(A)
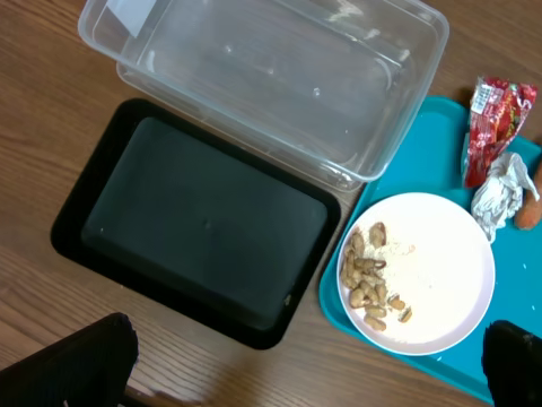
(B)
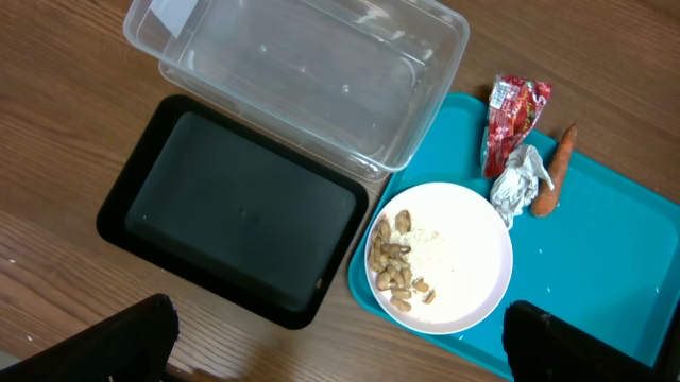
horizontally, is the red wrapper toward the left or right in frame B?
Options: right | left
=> right
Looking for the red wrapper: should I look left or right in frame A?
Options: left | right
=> right
